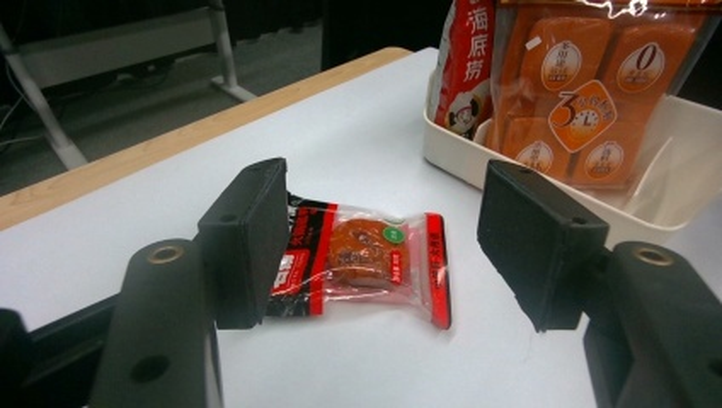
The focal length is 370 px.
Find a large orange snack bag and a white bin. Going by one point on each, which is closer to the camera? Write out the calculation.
Large orange snack bag: pixel (586, 94), depth ≈ 29.7 cm
White bin: pixel (673, 179), depth ≈ 34.0 cm
Compare the depths: 29.7 < 34.0
Answer: large orange snack bag
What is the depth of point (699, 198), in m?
0.28
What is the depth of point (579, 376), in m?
0.23
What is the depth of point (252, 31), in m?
2.31
